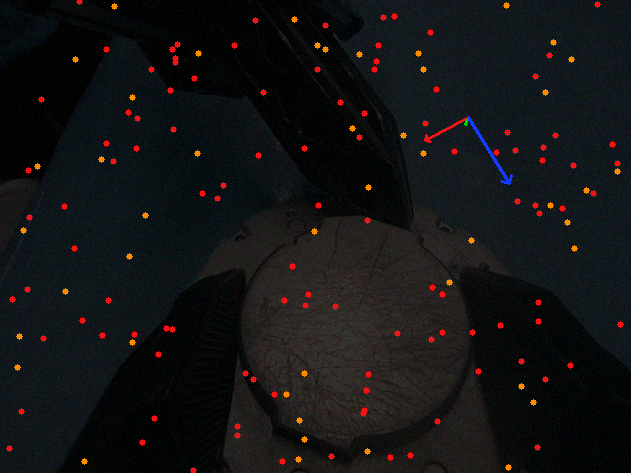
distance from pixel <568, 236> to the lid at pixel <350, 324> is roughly 116 mm
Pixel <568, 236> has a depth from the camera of 154 mm.
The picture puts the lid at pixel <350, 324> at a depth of 90 mm.
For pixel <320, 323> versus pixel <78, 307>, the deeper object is pixel <78, 307>.
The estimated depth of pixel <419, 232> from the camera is 113 mm.
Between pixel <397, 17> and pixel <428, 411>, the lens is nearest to pixel <428, 411>.
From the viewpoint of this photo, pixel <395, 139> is 110 mm away.
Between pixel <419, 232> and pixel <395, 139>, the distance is 27 mm.
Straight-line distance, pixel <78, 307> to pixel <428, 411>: 128 mm.
